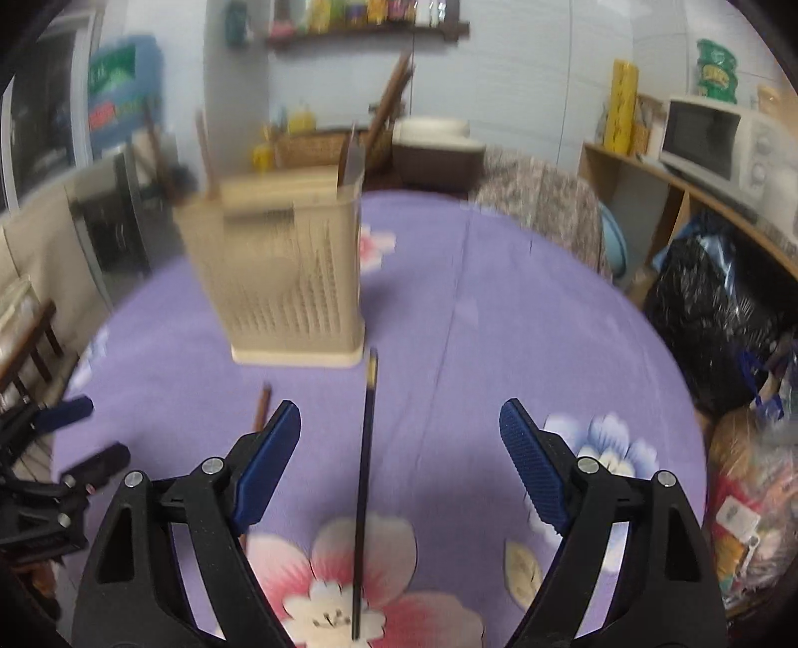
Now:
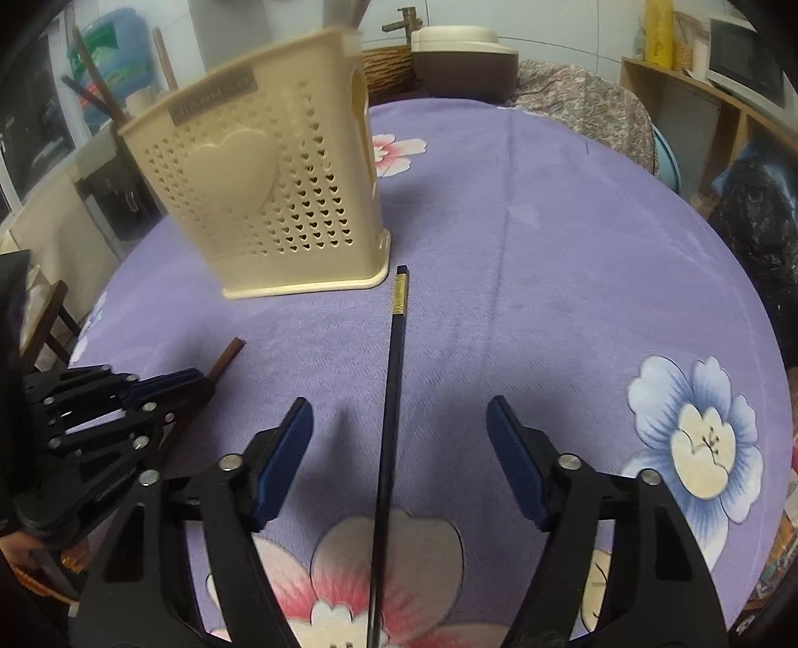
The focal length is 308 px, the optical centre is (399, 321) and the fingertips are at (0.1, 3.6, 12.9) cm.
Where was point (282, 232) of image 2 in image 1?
[292, 320]
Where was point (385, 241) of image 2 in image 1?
[361, 329]
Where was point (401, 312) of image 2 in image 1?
[372, 388]
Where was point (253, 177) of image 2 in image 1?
[278, 280]
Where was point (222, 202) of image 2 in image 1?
[250, 292]
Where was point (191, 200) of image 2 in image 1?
[225, 285]
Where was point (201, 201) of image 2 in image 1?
[234, 288]
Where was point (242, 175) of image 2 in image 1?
[270, 277]
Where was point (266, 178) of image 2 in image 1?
[288, 282]
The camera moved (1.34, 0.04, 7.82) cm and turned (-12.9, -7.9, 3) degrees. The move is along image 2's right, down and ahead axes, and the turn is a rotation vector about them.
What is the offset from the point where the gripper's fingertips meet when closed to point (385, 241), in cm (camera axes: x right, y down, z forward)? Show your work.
Match in image 1: (361, 329)
Lens distortion: too large to triangulate
Depth ≈ 21.2 cm
Right of the camera ≈ -1.0 cm
Down from the camera ≈ -5.7 cm
From the fingertips = (right, down, depth) - fingertips = (-1.0, -5.7, 21.2) - (0.1, 3.6, 12.9) = (-1.1, -9.3, 8.3) cm
Would the fingertips close on that exact spot? no
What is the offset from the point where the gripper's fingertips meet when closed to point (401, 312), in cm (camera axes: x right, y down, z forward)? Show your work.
Match in image 1: (372, 388)
Lens distortion: small
Without the rotation = (372, 388) rotated by (12.9, 7.9, -3) degrees = (416, 318)
Shift in x = 416 - 401 = 15 px
Pixels from centre = 416 - 399 = 17 px
Depth = (focal length * move right - pixels from centre * move ahead) / shift = (308 * 1.34 - 17 * 7.82) / 15 = (412.72 - 132.94) / 15 = 279.78 / 15 = 18.7 cm
Right of the camera = (x - centre x) * depth / focal length = (401 - 399) * 18.7 / 308 = 0.1 cm
Down from the camera = (y - centre y) * depth / focal length = (312 - 321) * 18.7 / 308 = -0.5 cm
From the fingertips = (right, down, depth) - fingertips = (0.1, -0.5, 18.7) - (0.1, 3.6, 12.9) = (0.0, -4.1, 5.8) cm
Would the fingertips close on that exact spot? no
